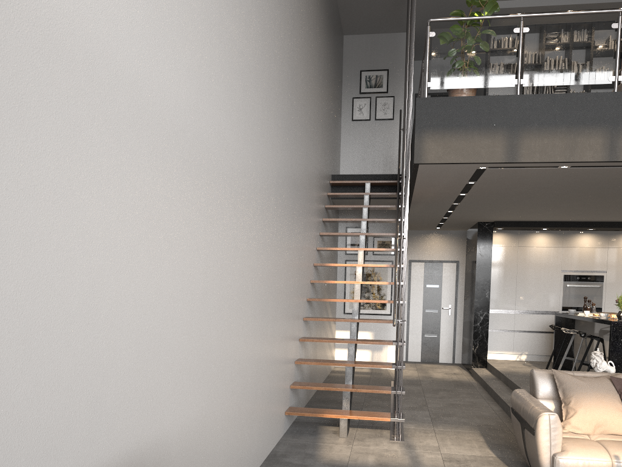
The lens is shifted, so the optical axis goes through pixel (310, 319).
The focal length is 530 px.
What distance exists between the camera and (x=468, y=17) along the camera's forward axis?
4.89 m

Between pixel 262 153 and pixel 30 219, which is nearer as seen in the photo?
pixel 30 219

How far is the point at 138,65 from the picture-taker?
2115mm

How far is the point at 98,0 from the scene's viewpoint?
1.82 meters

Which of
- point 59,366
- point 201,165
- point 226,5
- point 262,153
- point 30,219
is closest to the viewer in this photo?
point 30,219

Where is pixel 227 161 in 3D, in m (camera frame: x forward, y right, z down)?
(3.26, -0.51, -0.97)

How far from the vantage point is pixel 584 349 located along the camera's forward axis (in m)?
7.95

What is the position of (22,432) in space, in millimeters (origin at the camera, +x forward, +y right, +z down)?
(1516, -822, 320)

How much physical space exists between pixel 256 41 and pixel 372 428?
375cm

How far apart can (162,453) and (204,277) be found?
3.21 feet

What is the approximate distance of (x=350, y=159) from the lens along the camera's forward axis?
960 centimetres

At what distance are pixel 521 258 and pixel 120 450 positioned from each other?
28.5ft

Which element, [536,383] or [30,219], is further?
[536,383]

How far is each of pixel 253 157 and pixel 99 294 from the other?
7.40 feet

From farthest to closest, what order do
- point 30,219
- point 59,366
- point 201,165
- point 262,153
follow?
1. point 262,153
2. point 201,165
3. point 59,366
4. point 30,219

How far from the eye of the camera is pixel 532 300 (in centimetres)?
938

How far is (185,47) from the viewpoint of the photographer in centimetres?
257

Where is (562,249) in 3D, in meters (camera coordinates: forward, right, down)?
(9.26, 4.39, -1.23)

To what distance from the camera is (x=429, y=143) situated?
195 inches

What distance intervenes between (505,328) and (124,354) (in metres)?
8.51

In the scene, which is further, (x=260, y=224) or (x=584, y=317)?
(x=584, y=317)

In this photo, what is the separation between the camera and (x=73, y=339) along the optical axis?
174cm

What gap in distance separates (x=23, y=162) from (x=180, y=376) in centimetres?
137
